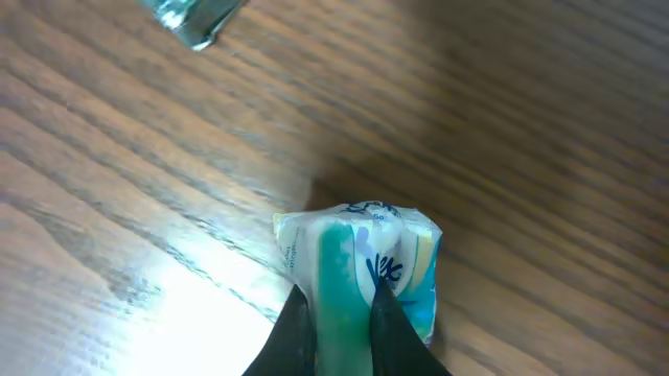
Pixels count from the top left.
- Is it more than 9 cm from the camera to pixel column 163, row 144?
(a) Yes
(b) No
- (a)
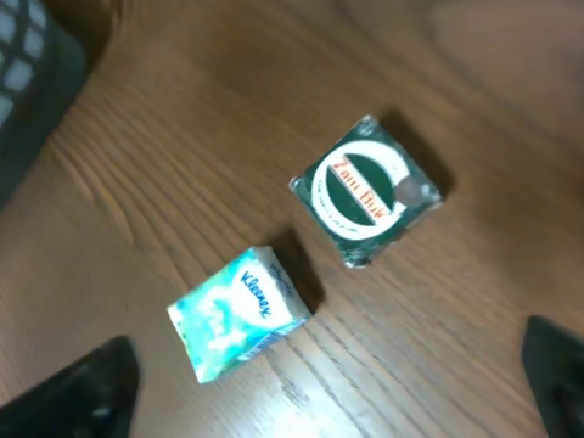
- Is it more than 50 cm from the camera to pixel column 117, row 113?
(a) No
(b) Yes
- (a)
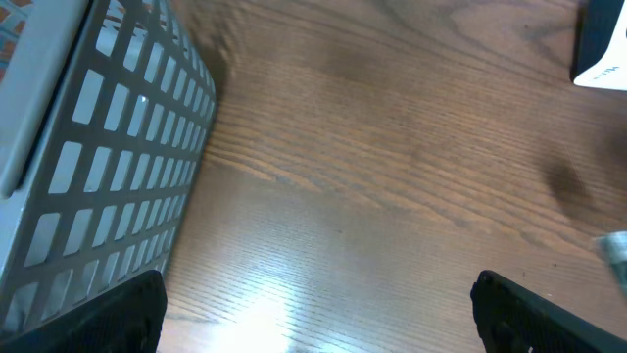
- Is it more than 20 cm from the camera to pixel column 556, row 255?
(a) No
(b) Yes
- (b)
